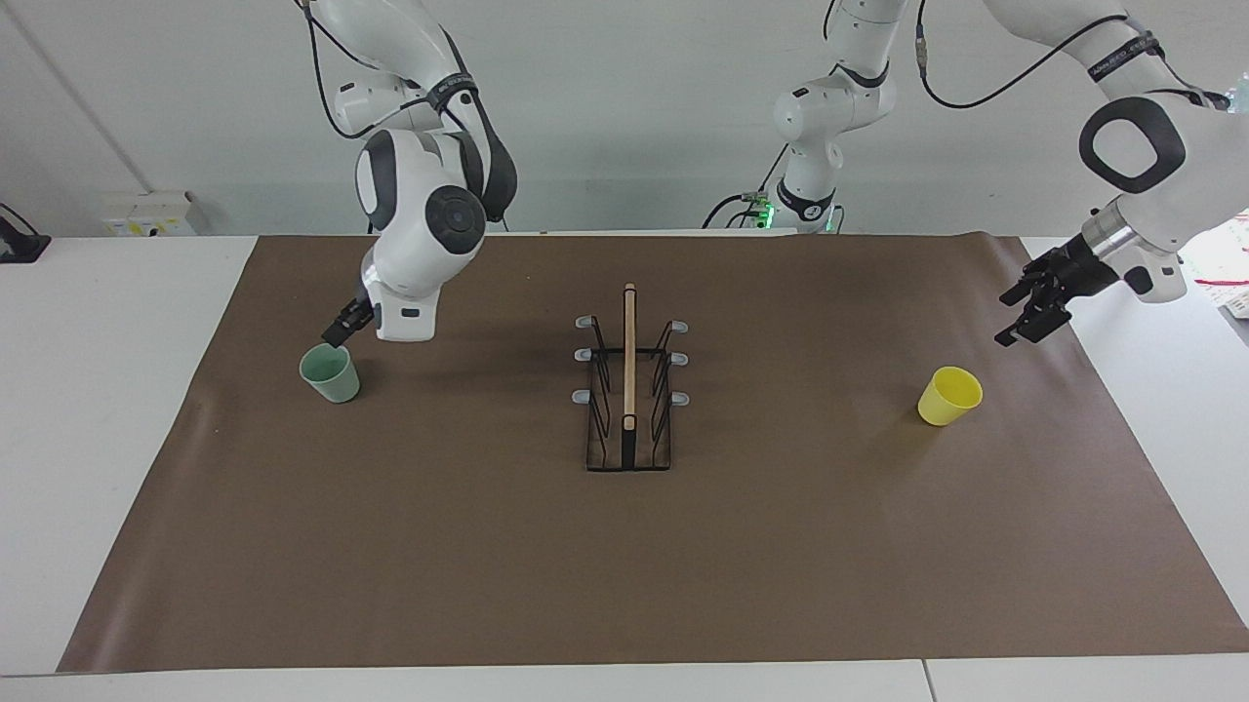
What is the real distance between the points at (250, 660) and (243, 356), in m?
0.512
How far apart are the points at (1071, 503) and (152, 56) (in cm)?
220.5
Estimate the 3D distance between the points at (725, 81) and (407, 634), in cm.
151.1
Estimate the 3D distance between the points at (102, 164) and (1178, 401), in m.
2.667
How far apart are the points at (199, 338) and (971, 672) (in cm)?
132.5
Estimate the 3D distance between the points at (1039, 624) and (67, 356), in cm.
159.5
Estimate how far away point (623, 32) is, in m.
1.525
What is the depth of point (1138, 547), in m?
0.892
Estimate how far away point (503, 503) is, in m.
0.908
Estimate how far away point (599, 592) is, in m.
0.837
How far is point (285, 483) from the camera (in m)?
0.920
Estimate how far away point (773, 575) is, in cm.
85.4
